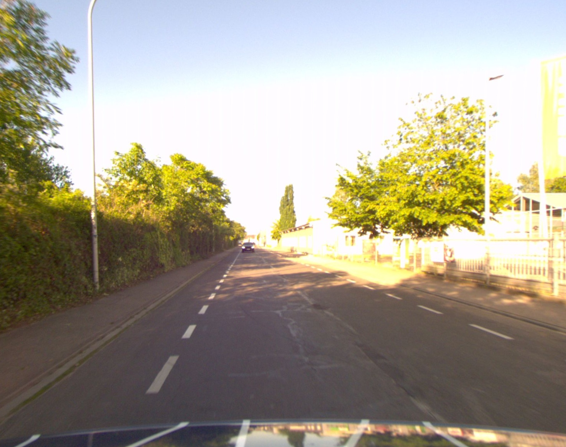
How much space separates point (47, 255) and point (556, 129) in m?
13.7

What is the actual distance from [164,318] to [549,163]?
37.5 feet

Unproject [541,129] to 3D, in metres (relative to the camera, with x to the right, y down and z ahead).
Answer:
(7.31, -2.67, 11.16)

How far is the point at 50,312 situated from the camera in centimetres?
687

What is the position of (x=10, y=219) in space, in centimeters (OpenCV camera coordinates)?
(-560, -10, 663)

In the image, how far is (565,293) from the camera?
35.9 ft

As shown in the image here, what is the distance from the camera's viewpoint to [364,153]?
75.4 ft

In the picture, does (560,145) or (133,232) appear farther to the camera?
(133,232)

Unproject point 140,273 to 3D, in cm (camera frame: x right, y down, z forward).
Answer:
(-567, 195, 1324)

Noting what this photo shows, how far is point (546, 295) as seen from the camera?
964cm

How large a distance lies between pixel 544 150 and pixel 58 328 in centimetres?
1338

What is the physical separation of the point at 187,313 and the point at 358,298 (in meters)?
4.31

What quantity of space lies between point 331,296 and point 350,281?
3.51 m

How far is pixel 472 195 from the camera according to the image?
14.7 meters

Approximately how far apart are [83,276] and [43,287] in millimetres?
1805

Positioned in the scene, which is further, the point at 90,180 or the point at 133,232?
the point at 133,232

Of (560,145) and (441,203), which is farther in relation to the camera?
(441,203)

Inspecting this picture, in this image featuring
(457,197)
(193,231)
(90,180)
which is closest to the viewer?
(90,180)

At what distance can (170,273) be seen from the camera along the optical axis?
1693cm

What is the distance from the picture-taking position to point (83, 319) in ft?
23.0

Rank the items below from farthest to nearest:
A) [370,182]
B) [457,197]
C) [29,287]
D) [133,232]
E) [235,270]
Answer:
1. [370,182]
2. [235,270]
3. [457,197]
4. [133,232]
5. [29,287]

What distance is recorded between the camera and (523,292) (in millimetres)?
10390

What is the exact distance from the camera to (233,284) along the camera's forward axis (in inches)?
519
